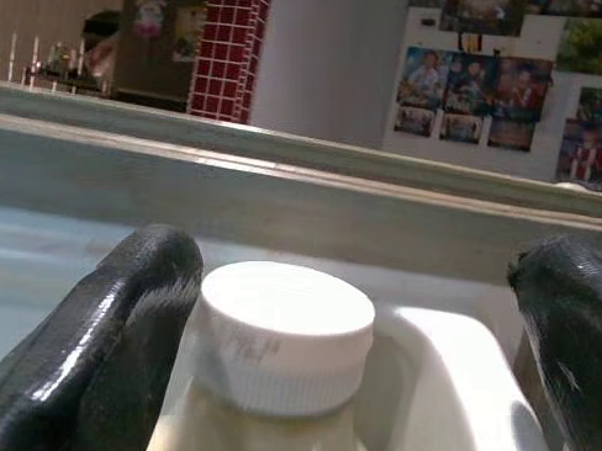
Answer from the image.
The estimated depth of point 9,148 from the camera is 139 millimeters.
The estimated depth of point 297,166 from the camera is 154 millimeters.
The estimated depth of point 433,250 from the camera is 152 millimeters.
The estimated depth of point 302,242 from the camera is 149 millimeters.
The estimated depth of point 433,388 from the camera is 112 millimeters.
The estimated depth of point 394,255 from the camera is 151 millimeters.
